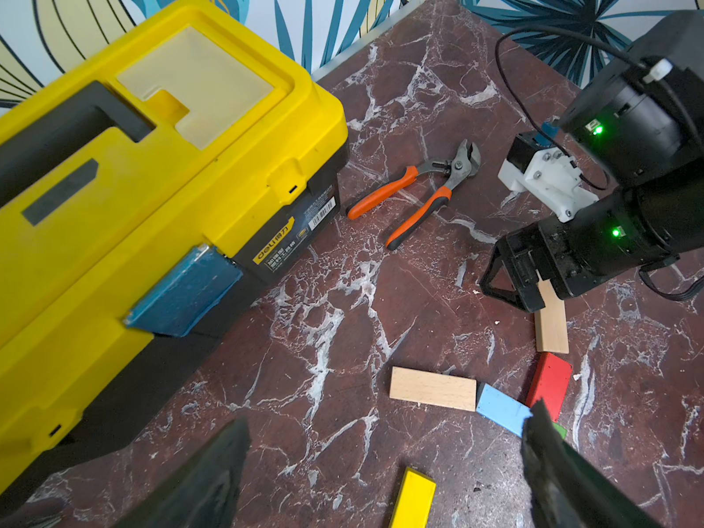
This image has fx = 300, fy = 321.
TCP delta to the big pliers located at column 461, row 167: Right: 0.106 metres / up: 0.015 metres / forward: 0.347 metres
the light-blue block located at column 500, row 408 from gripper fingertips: 0.259 metres
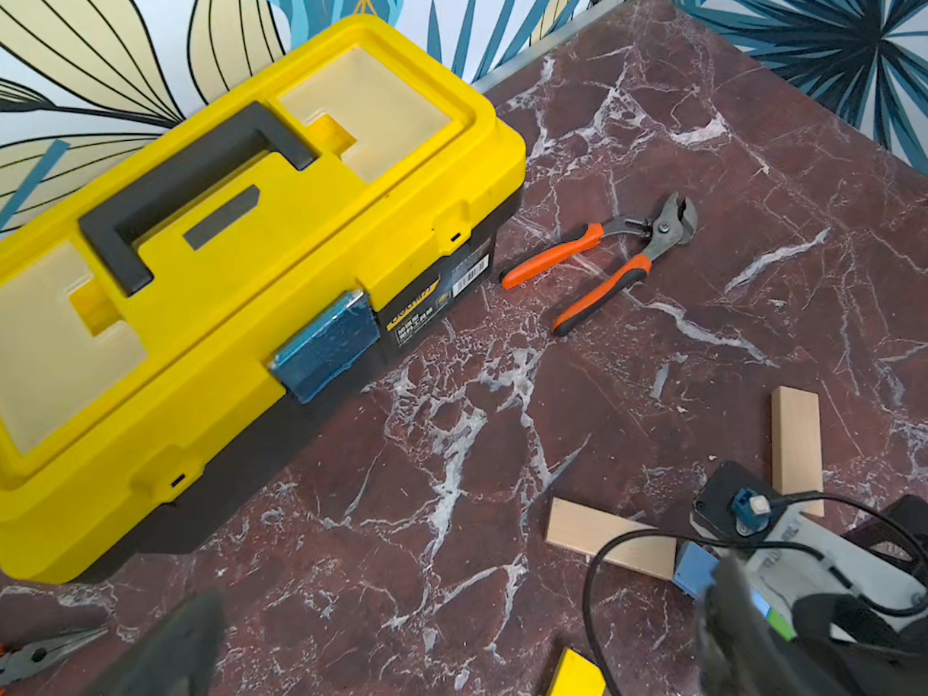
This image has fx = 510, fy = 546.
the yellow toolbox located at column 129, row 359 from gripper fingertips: 0.233 metres
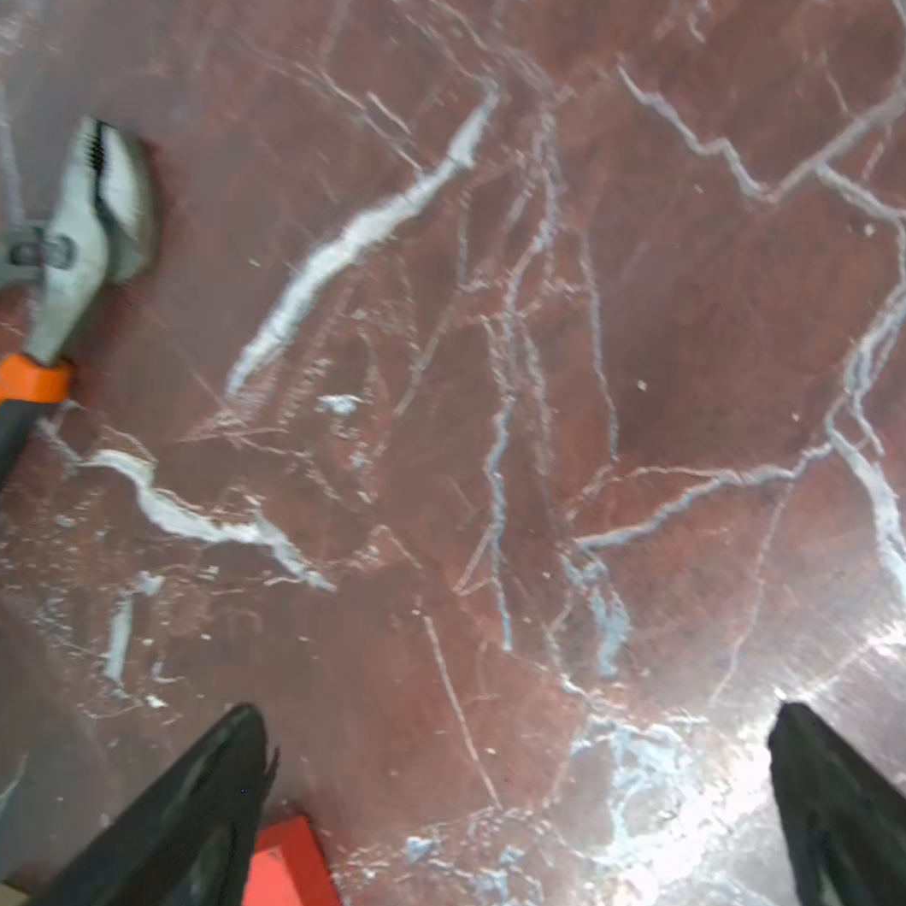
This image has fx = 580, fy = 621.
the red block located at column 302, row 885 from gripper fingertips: 0.158 metres
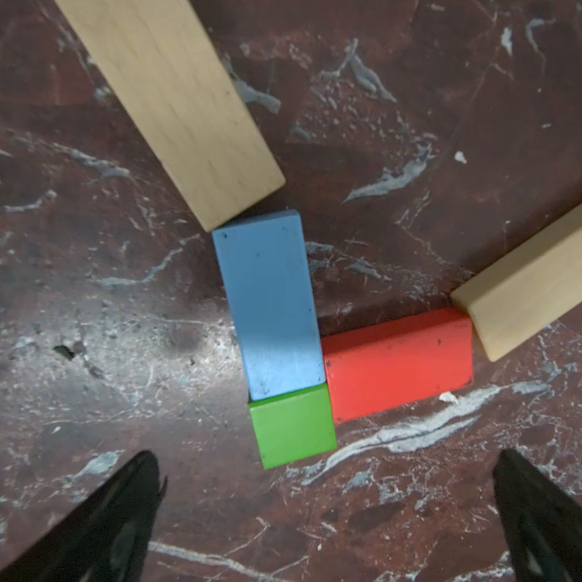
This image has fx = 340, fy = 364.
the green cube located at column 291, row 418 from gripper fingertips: 0.038 metres
